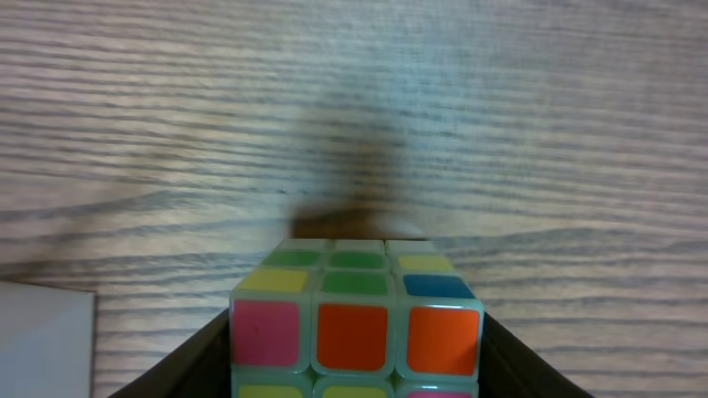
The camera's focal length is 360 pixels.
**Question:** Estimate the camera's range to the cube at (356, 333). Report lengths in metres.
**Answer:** around 0.077 meters

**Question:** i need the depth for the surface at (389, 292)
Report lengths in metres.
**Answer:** around 0.081 meters

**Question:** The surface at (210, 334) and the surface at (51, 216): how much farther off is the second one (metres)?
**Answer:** around 0.065 meters

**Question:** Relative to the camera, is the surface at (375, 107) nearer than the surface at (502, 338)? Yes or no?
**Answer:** no

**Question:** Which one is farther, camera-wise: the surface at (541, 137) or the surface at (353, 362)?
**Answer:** the surface at (541, 137)

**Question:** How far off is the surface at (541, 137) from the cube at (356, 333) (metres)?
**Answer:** around 0.102 meters

